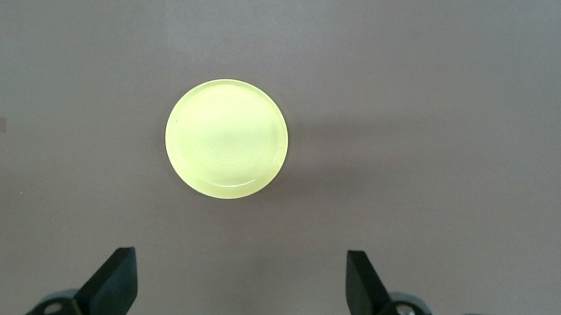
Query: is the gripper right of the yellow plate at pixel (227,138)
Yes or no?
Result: yes
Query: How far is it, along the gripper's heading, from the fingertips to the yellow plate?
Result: The forward offset of the yellow plate from the gripper's fingertips along the approach axis is 15.6 inches.
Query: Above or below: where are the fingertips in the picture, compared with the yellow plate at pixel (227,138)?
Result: In the picture, the fingertips are below the yellow plate at pixel (227,138).
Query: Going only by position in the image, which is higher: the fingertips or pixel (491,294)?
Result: In the image, the fingertips appear higher than pixel (491,294).
